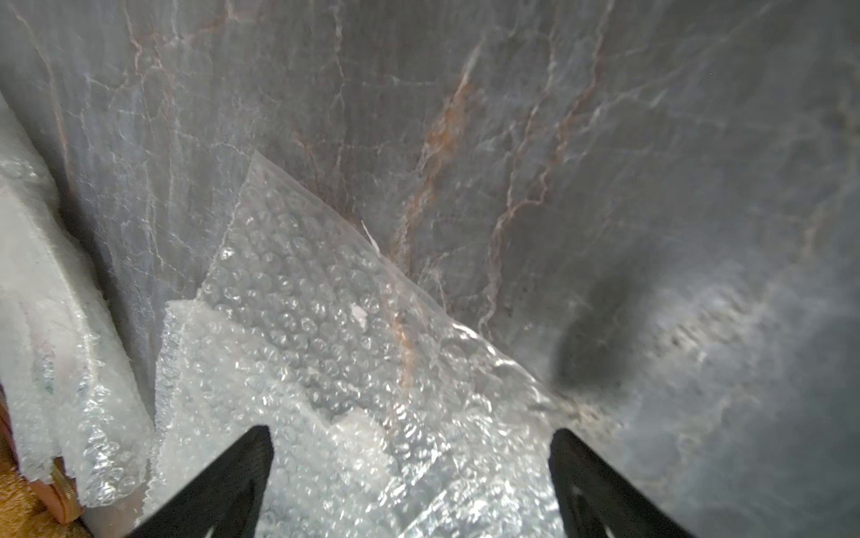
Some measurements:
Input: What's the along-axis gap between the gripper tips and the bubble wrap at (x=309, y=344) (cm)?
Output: 5.6
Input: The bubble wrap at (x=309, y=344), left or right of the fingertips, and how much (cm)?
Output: left by 5.5
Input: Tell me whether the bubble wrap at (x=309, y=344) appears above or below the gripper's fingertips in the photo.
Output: above
